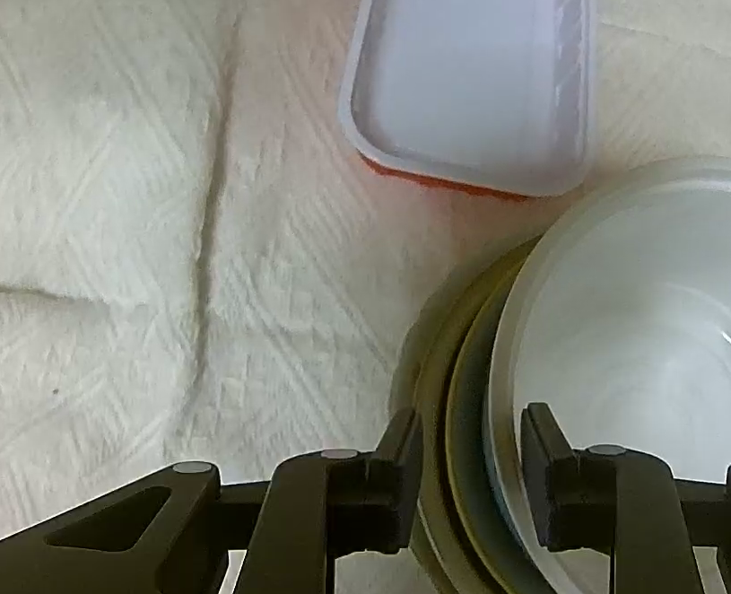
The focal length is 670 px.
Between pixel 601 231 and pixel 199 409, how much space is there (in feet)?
0.589

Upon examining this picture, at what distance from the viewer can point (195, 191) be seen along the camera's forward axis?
283 millimetres

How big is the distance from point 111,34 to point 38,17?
0.045 m

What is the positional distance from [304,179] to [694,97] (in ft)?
0.772

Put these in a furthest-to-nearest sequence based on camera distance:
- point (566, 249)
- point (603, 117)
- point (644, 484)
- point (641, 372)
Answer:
point (603, 117)
point (641, 372)
point (566, 249)
point (644, 484)

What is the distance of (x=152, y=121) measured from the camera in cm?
28.2

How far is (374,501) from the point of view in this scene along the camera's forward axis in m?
0.100

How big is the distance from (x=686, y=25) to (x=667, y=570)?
1.298 feet

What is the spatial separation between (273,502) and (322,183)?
23.2cm

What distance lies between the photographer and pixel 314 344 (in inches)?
11.19

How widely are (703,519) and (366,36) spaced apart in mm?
289

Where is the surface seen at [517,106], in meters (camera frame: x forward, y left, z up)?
(0.331, -0.078, 0.099)

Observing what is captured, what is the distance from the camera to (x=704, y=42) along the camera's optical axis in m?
0.361

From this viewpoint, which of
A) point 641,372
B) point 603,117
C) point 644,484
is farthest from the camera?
point 603,117

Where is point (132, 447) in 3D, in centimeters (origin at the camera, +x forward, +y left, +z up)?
(26.8, 10.0, -6.4)

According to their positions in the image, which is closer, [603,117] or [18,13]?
[18,13]

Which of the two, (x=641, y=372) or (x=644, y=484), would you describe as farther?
(x=641, y=372)

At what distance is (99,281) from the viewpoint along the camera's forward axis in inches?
11.06

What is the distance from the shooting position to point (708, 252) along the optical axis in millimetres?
180

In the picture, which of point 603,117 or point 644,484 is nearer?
point 644,484

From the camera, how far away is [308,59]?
31.6 cm

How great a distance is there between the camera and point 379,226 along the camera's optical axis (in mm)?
304

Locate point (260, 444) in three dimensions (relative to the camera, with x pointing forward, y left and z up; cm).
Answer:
(27.1, 4.4, -6.1)
